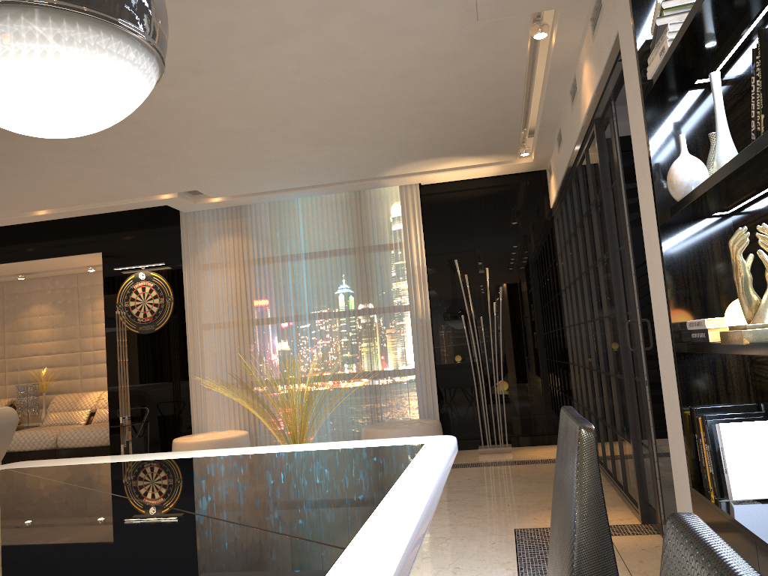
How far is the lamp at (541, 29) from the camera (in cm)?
372.3
